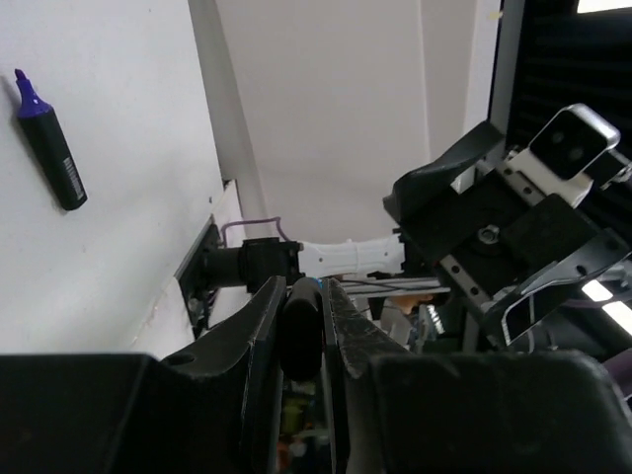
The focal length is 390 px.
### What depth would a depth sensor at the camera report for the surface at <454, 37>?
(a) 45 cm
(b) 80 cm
b

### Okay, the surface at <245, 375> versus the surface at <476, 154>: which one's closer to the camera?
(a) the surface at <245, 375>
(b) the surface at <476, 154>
a

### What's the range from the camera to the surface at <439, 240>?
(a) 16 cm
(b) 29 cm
b

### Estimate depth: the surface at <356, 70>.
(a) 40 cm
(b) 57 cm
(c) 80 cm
c

